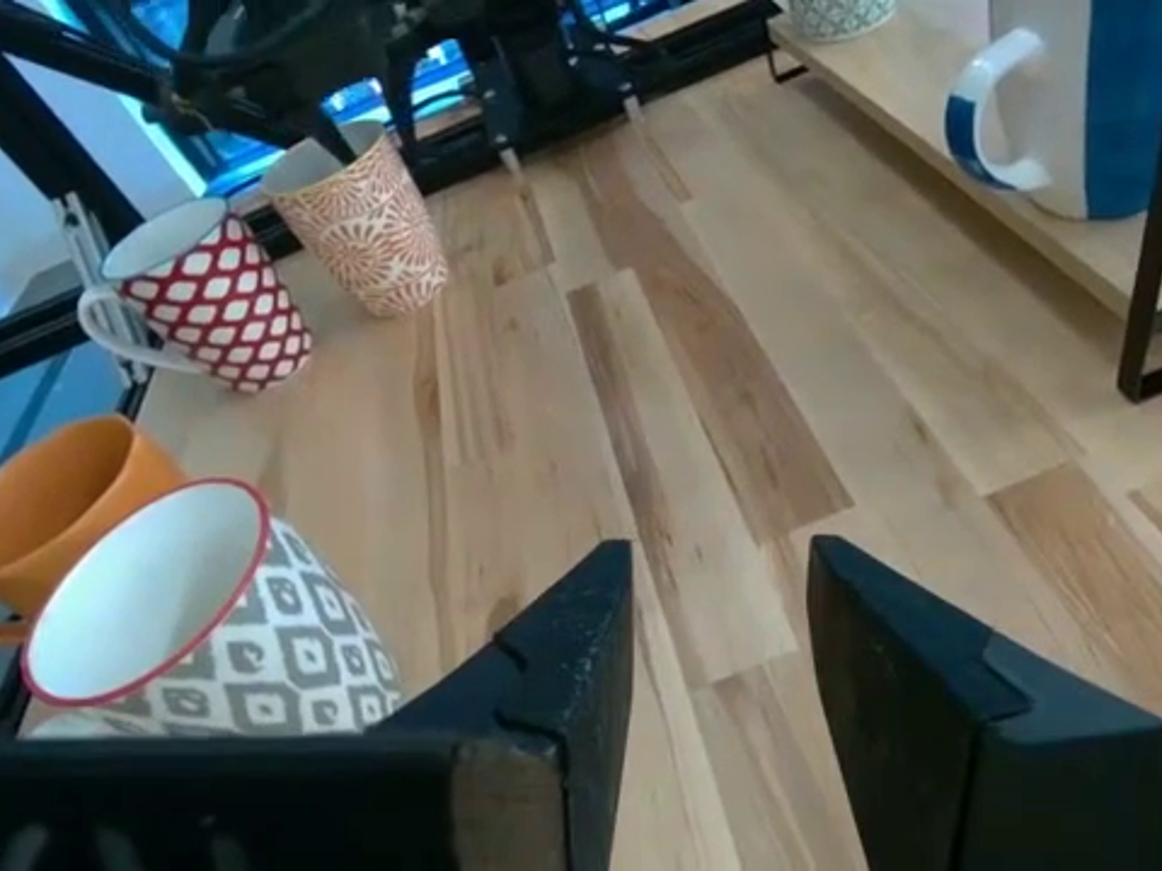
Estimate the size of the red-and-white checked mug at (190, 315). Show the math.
Physical size ≈ 11.5 cm
Opposite edges: (134, 230), (241, 391)
Size in pixels = √((241 - 134)² + (391 - 230)²) = 193 px
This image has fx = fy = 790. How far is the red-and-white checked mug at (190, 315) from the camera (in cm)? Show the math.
Distance = focal length · physical size / size in pixels = 790 · 11.5 / 193 = 47.1 cm
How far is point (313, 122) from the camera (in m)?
0.453
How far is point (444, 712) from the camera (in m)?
0.061
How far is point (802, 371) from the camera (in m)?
0.380
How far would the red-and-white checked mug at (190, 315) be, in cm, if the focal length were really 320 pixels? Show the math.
Distance = focal length · physical size / size in pixels = 320 · 11.5 / 193 = 19.1 cm
